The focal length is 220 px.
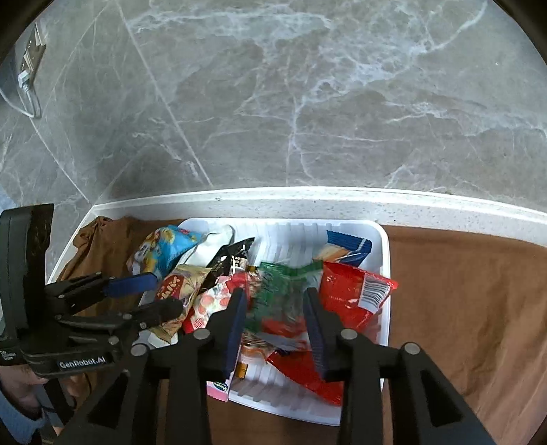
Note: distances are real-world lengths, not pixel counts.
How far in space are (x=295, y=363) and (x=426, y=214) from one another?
18.8 centimetres

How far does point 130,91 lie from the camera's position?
0.169 meters

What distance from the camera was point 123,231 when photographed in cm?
35.8

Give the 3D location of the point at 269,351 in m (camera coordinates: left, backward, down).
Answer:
(0.003, -0.153, 0.104)

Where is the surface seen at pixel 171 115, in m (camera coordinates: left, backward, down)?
(0.108, -0.192, -0.117)

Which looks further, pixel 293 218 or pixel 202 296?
pixel 293 218

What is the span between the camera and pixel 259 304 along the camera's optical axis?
16.7 centimetres

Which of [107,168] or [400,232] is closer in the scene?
[400,232]

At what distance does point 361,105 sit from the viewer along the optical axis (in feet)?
0.464

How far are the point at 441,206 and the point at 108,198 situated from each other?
1.886 ft

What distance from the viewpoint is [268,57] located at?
0.129m

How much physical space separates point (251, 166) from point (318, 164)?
0.072 m

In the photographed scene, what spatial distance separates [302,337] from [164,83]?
0.261 m

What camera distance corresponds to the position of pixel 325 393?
124 mm

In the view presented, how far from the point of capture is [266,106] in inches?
6.57

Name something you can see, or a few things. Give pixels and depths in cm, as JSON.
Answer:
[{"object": "green-and-red packet", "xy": [282, 293], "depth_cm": 17.0}]

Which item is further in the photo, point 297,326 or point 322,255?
point 322,255

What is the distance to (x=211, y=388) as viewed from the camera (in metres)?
0.137
